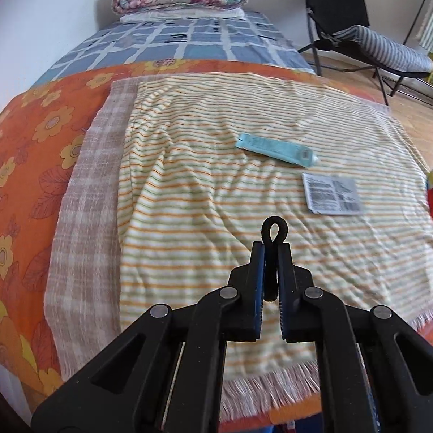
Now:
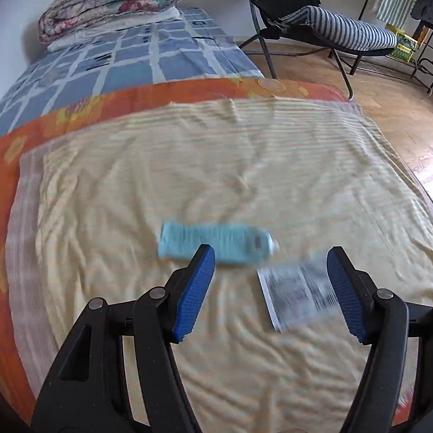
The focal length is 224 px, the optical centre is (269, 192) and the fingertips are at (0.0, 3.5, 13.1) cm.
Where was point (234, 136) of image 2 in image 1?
[293, 101]
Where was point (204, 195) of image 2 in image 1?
[271, 125]
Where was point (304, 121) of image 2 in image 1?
[344, 105]
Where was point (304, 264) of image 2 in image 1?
[335, 179]
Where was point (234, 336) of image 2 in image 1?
[279, 208]
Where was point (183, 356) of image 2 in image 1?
[236, 212]
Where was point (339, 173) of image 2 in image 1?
[366, 140]
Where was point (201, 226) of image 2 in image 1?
[268, 138]
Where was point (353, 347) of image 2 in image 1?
[366, 249]
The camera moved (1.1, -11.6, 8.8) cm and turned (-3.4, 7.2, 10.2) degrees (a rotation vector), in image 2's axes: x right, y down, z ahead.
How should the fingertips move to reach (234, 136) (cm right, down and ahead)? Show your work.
In image 1: (293, 101)
Lens distortion: too large to triangulate
Estimated depth ≈ 28.7 cm
Right of the camera ≈ -4.6 cm
Down from the camera ≈ -7.5 cm
Offset = (right, down, depth) − fingertips = (-4.6, -7.5, 28.7) − (0.0, 3.5, 13.1) = (-4.6, -11.0, 15.6) cm
Between the fingers? no
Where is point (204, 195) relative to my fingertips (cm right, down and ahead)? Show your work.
In image 1: (271, 125)
Lens distortion: small
Corrected for the turn = (271, 125) rotated by (3.4, -7.2, -10.2) degrees = (229, 113)
Parallax in y = 113 − 195 = -82 px
Pixels from centre = 113 − 192 = -79 px
Depth = (focal length × move down − pixels from centre × move ahead) ÷ parallax = (224 × (-11.6) − (-79) × 8.8) ÷ (-82) = (-2598.4 − (-695.2)) ÷ (-82) = -1903.2 ÷ (-82) = 23.2 cm
Right of the camera ≈ -7.0 cm
Down from the camera ≈ 0.3 cm
Offset = (right, down, depth) − fingertips = (-7.0, 0.3, 23.2) − (0.0, 3.5, 13.1) = (-7.0, -3.2, 10.1) cm
Between the fingers? no
